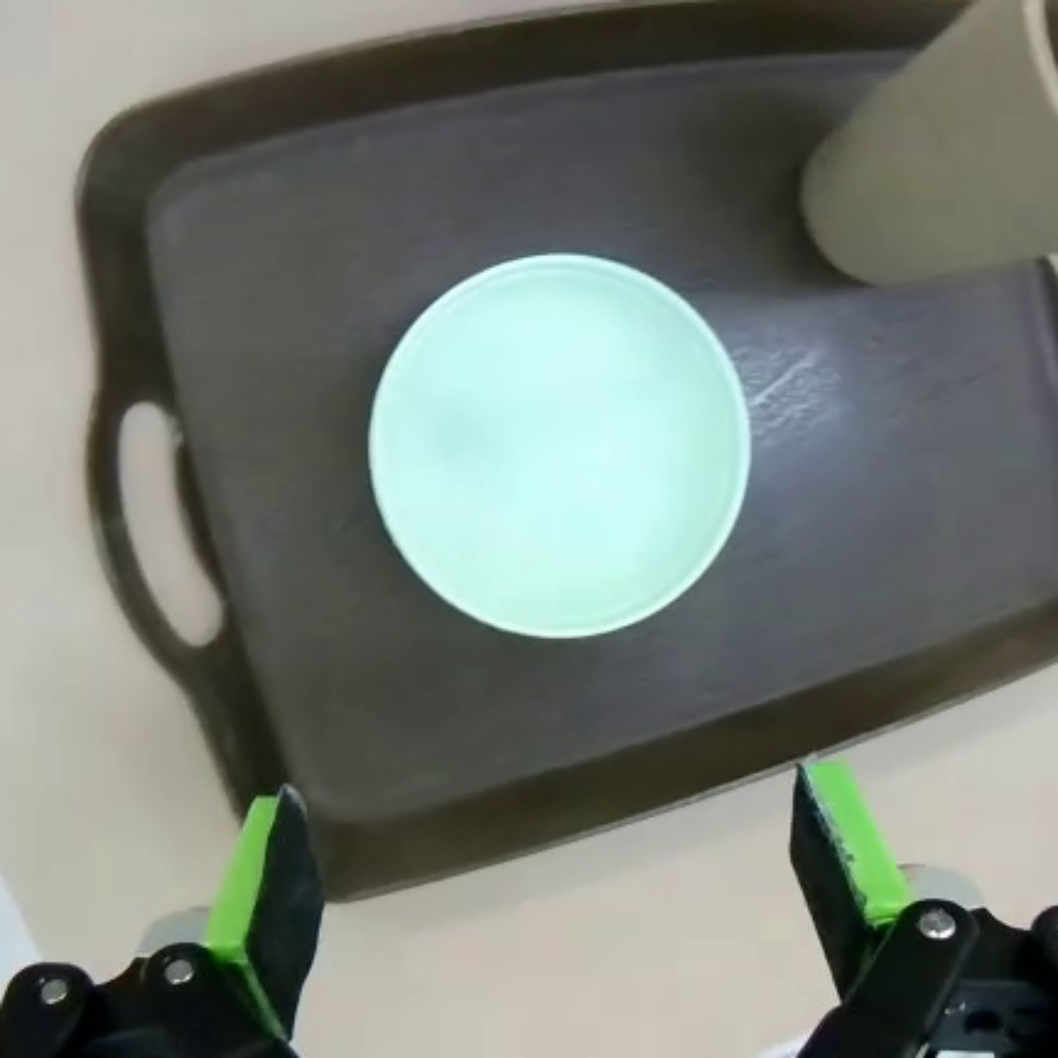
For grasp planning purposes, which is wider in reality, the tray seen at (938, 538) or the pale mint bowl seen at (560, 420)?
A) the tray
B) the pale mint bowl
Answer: A
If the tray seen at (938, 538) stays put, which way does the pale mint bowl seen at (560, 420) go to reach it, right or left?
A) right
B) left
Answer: A
